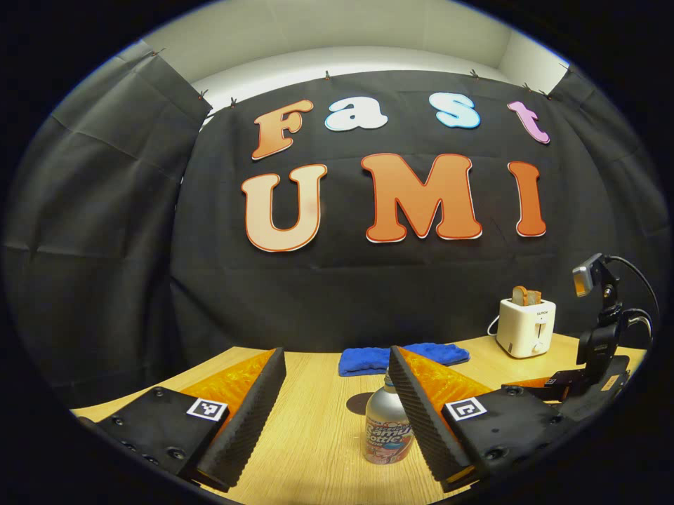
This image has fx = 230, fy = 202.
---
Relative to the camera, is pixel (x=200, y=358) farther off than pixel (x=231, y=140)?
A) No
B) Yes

A

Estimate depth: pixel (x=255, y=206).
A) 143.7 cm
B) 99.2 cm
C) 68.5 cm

C

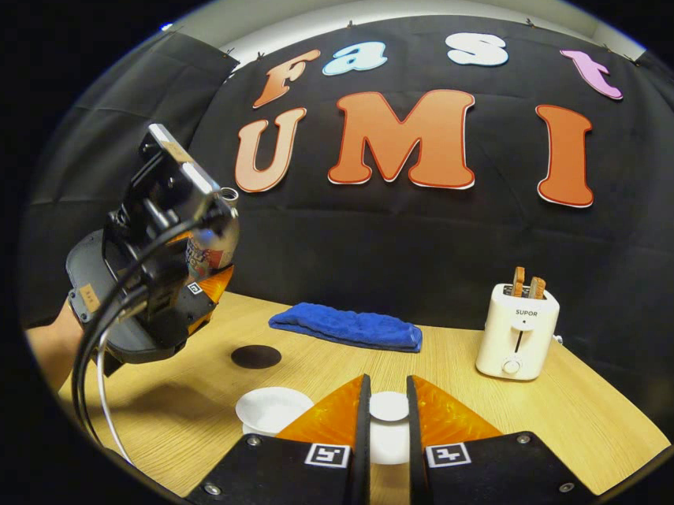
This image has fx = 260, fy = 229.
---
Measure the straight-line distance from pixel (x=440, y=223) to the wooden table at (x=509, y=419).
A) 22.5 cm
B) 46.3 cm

B

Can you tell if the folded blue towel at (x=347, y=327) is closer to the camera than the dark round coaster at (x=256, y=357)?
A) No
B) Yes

A

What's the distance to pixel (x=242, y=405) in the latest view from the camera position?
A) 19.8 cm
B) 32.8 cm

A

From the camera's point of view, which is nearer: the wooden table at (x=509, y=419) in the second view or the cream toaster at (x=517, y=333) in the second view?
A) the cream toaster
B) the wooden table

B

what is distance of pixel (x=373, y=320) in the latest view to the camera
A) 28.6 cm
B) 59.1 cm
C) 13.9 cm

B

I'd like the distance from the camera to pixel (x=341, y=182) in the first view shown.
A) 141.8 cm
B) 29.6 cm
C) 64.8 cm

C

